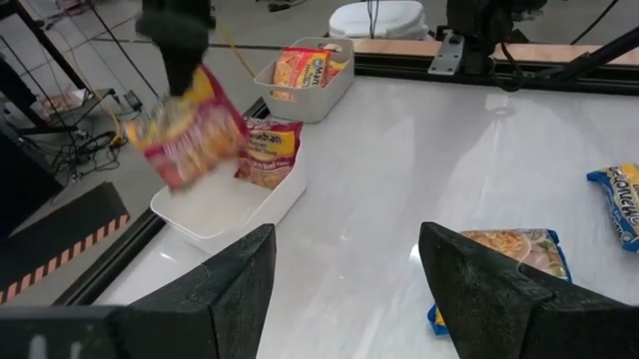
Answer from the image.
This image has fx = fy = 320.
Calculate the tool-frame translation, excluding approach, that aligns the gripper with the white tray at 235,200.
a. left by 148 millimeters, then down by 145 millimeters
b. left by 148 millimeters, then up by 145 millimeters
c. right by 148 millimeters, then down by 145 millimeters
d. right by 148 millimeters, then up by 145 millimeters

a

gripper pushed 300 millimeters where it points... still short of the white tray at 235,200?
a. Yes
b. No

a

